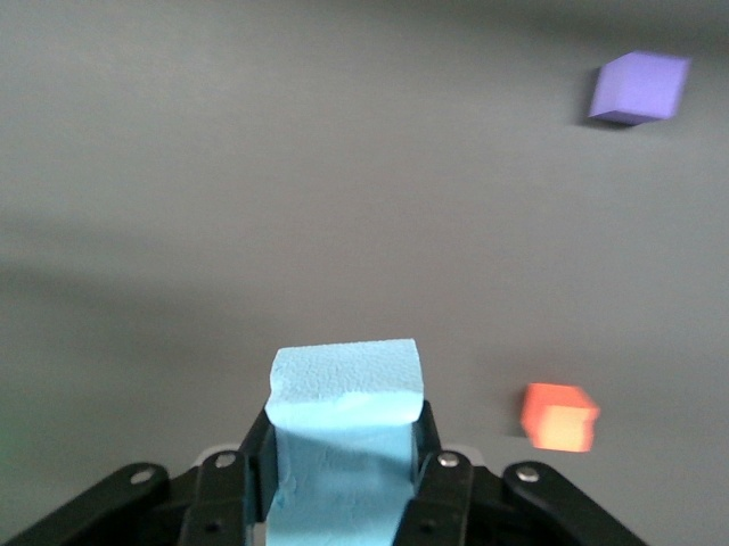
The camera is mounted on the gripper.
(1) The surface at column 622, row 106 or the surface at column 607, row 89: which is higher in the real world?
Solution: surface at column 622, row 106
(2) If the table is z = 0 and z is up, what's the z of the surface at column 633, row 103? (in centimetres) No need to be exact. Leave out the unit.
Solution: 5
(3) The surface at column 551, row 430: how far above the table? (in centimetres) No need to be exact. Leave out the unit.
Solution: 6
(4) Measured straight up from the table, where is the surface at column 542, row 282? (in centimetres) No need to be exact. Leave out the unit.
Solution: 0
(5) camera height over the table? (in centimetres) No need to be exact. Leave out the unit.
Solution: 56
